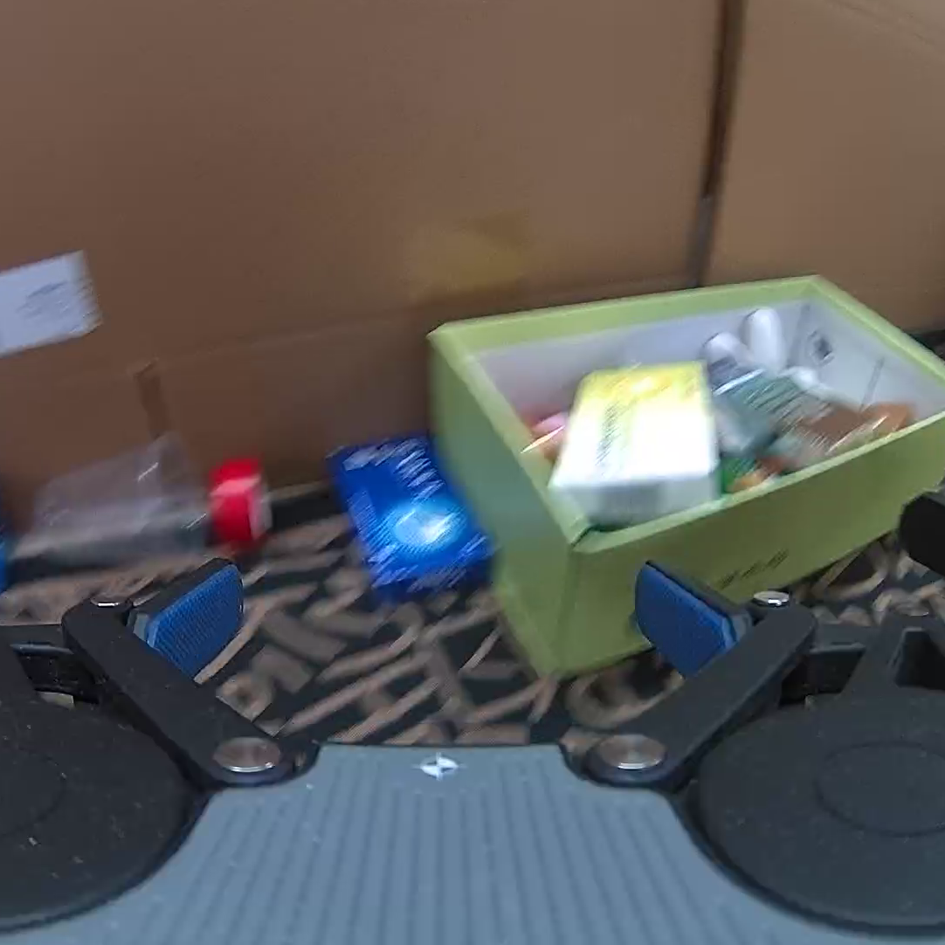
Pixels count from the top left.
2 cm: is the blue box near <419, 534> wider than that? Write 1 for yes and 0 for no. 1
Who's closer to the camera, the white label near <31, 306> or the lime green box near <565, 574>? the lime green box
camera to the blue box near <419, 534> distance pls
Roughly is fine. about 30 cm
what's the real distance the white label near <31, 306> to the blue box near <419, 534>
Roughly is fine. about 21 cm
